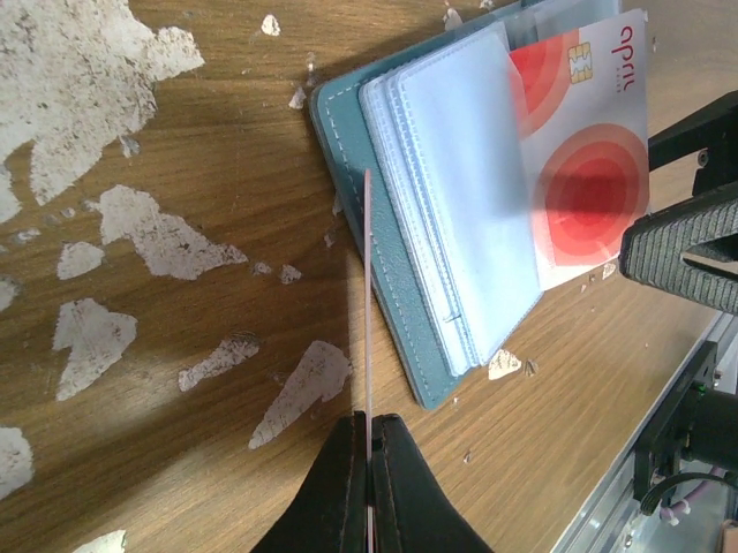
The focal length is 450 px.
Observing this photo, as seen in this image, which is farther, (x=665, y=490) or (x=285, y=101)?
(x=665, y=490)

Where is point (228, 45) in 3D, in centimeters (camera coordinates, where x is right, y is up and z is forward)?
(-2.9, 4.9, 9.3)

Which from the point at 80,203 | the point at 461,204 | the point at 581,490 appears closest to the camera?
the point at 80,203

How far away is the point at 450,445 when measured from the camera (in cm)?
16.7

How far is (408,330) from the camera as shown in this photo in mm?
131

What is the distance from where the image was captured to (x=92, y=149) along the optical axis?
79mm

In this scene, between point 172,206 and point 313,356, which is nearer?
point 172,206

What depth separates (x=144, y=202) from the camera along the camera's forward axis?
0.086 metres

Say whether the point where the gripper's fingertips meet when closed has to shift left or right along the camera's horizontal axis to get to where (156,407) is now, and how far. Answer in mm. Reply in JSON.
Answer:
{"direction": "left", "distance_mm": 44}

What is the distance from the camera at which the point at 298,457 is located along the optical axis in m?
0.119

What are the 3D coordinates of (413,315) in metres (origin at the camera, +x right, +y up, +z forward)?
(0.013, -0.010, 0.131)

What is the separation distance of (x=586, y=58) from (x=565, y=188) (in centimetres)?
4.1

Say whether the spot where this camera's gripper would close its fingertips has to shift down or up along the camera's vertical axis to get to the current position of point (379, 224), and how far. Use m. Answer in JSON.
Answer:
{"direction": "up", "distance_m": 0.049}

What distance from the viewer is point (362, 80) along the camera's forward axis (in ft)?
0.358

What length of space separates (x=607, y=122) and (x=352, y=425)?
13.0cm

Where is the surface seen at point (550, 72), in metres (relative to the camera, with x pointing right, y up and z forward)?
(0.058, 0.066, 0.141)

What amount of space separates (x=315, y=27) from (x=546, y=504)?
0.243 meters

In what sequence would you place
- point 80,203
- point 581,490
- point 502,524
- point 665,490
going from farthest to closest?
point 665,490
point 581,490
point 502,524
point 80,203

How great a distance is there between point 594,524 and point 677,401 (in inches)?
5.72

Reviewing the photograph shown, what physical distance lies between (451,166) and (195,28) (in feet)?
0.229

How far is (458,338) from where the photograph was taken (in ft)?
0.463

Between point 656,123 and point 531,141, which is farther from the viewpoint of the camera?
point 656,123

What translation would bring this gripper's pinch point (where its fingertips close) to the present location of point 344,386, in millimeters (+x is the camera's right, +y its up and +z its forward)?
(-7, 5, 32)

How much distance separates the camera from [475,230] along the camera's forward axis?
0.136m

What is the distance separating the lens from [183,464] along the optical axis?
0.322ft

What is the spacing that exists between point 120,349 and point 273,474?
51 millimetres

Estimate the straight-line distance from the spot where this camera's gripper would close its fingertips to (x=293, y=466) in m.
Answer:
0.034
